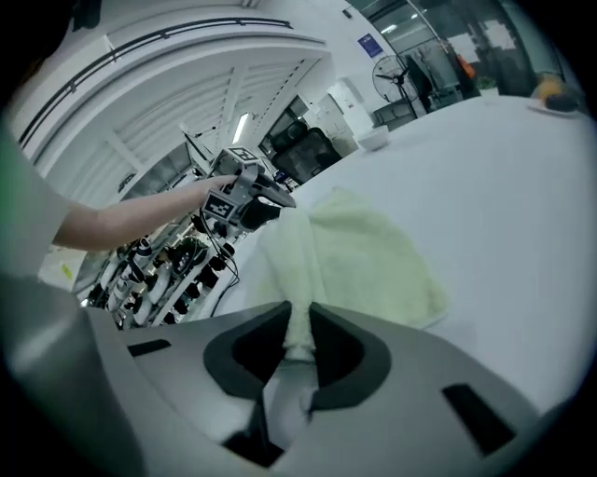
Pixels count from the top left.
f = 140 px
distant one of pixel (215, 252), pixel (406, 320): pixel (215, 252)
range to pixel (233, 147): 0.255 m
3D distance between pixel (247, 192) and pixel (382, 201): 0.224 m
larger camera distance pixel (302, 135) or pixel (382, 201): pixel (302, 135)
